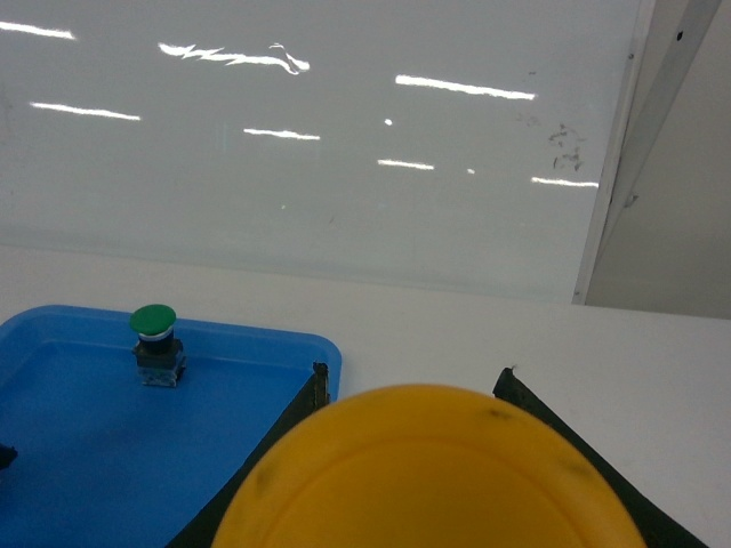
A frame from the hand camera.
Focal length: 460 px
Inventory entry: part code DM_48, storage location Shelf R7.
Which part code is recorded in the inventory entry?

The recorded part code is DM_48.

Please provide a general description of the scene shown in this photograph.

The photograph shows a pale work surface with a shallow blue tray on the left, in which a small device with a round green top is standing. A large, rounded yellow-orange object fills the lower foreground, with dark gripper parts visible on either side of it. Behind the surface is a glossy, light grey panel that reflects several bright streaks of light.

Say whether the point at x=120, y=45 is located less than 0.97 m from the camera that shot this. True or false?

True.

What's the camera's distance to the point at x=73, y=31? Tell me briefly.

0.538 m, roughly.

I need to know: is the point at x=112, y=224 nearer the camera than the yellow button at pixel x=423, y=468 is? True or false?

False.

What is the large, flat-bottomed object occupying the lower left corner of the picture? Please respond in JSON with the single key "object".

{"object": "blue tray"}

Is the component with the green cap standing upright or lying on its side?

The component with the green cap is standing upright.

